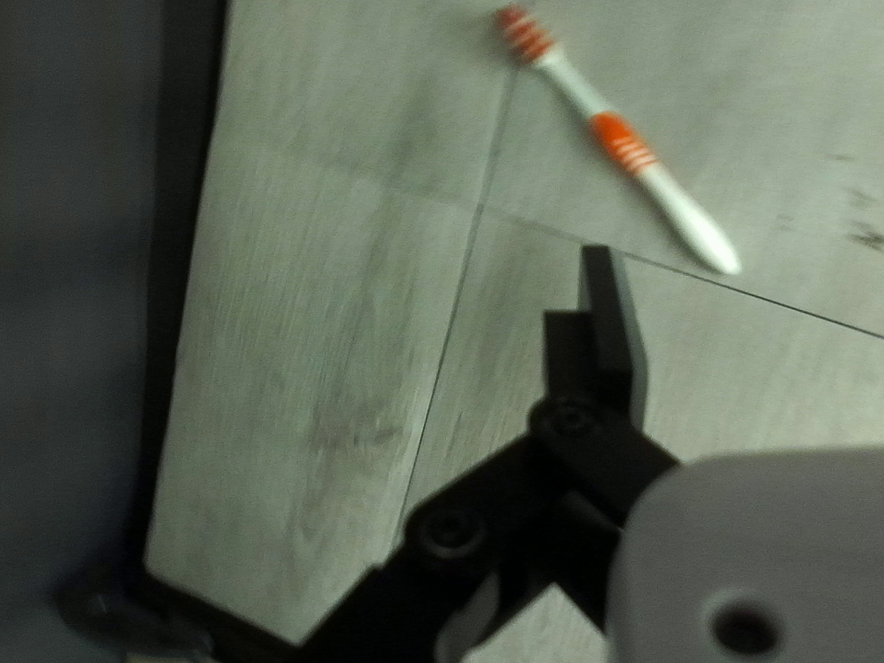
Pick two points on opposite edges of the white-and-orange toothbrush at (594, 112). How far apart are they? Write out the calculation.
Real span ≈ 16.5 cm
Opposite edges: (502, 8), (736, 273)
Span in the image = √((736 − 502)² + (273 − 8)²) = 354 px
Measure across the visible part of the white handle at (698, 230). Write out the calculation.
Real span ≈ 6.5 cm
Opposite edges: (643, 168), (737, 273)
Span in the image = √((737 − 643)² + (273 − 168)²) = 141 px
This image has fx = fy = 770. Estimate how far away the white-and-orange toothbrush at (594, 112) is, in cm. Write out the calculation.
Depth = focal length × real span ÷ span in the image = 770 × 16.5 ÷ 354 = 35.9 cm
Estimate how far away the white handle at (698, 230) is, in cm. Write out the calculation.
Depth = focal length × real span ÷ span in the image = 770 × 6.5 ÷ 141 = 35.5 cm
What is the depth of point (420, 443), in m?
0.41
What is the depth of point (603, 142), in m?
0.36
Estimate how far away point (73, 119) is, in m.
0.41
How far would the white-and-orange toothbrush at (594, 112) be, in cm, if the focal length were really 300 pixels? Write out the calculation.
Depth = focal length × real span ÷ span in the image = 300 × 16.5 ÷ 354 = 14.0 cm
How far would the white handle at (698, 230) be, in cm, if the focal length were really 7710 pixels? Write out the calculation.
Depth = focal length × real span ÷ span in the image = 7710 × 6.5 ÷ 141 = 355.4 cm
